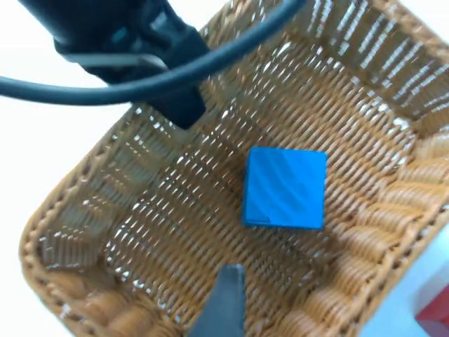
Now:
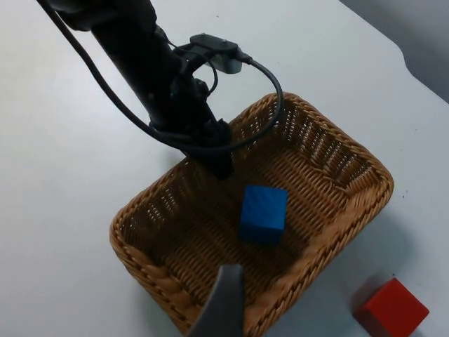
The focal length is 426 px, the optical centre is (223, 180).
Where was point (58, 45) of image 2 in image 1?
out of view
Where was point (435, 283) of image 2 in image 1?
out of view
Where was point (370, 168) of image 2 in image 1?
out of view
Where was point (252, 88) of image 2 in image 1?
out of view
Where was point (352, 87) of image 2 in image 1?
out of view
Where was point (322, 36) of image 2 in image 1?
out of view
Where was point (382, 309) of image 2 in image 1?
out of view
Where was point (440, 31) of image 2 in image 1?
out of view
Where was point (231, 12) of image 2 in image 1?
out of view
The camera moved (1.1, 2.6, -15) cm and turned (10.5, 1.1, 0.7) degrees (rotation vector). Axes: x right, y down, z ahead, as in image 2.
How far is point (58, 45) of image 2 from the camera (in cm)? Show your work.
In image 1: out of view, so can't triangulate
Depth: about 66.7 cm
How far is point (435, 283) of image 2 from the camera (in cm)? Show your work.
In image 1: out of view, so can't triangulate
Depth: about 52.0 cm
